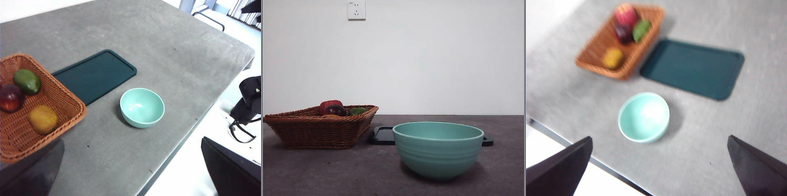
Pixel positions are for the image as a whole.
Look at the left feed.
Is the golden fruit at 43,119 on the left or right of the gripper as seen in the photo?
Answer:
left
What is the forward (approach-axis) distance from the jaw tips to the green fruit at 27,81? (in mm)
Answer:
349 mm
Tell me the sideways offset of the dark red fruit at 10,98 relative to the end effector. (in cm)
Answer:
28.4 cm left
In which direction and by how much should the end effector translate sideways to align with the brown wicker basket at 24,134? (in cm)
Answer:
25.3 cm left
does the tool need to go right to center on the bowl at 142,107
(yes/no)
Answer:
yes
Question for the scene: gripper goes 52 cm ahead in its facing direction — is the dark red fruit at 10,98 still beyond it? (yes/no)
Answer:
no
